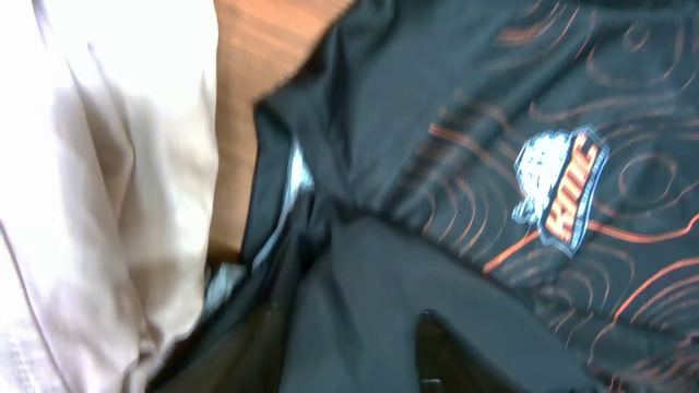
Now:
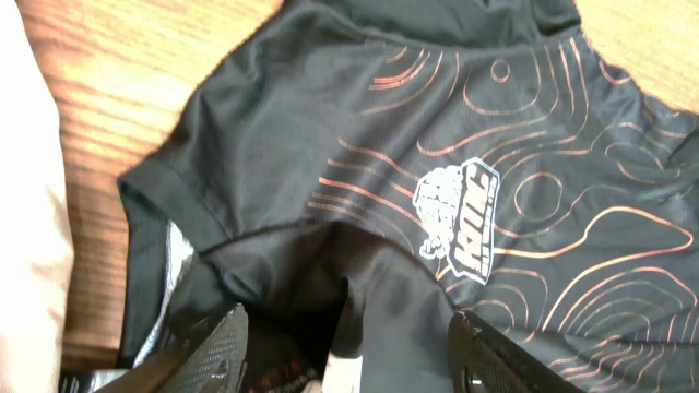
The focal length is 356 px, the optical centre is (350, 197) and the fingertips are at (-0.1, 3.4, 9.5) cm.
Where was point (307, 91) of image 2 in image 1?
[434, 37]
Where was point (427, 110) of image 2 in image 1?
[549, 72]
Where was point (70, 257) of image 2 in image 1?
[216, 164]
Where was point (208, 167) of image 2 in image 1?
[336, 100]
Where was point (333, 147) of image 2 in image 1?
[449, 98]
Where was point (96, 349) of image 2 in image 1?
[223, 246]
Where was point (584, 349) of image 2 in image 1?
[664, 348]
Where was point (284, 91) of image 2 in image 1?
[412, 35]
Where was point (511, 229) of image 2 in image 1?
[609, 207]
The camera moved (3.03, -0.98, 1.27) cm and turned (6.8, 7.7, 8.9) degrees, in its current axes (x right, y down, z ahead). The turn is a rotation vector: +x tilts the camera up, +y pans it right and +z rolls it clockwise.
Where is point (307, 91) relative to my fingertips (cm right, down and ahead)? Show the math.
In image 1: (434, 37)
Lens distortion: small
Without the rotation = (434, 37) rotated by (-6.8, -7.7, -8.9) degrees = (361, 81)
Disparity in x = 361 - 307 = 54 px
Pixels from centre = 361 - 350 = 11 px
Depth = (focal length * move right - pixels from centre * move ahead) / disparity = (356 * 3.03 - 11 * 1.27) / 54 = (1078.68 - 13.97) / 54 = 1064.71 / 54 = 19.7 cm
Right of the camera = (x - centre x) * depth / focal length = (307 - 350) * 19.7 / 356 = -2.4 cm
Down from the camera = (y - centre y) * depth / focal length = (91 - 197) * 19.7 / 356 = -5.9 cm
From the fingertips = (right, down, depth) - fingertips = (-2.4, -5.9, 19.7) - (-0.1, 3.4, 9.5) = (-2.3, -9.3, 10.2) cm
Between the fingers? no
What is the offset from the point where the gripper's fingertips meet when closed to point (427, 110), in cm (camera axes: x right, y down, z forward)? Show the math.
In image 1: (549, 72)
Lens distortion: small
Without the rotation = (549, 72) rotated by (-6.8, -7.7, -8.9) degrees = (468, 101)
Disparity in x = 468 - 427 = 41 px
Pixels from centre = 468 - 350 = 118 px
Depth = (focal length * move right - pixels from centre * move ahead) / disparity = (356 * 3.03 - 118 * 1.27) / 41 = (1078.68 - 149.86) / 41 = 928.82 / 41 = 22.7 cm
Right of the camera = (x - centre x) * depth / focal length = (427 - 350) * 22.7 / 356 = 4.9 cm
Down from the camera = (y - centre y) * depth / focal length = (110 - 197) * 22.7 / 356 = -5.5 cm
From the fingertips = (right, down, depth) - fingertips = (4.9, -5.5, 22.7) - (-0.1, 3.4, 9.5) = (5.0, -8.9, 13.2) cm
Between the fingers? no
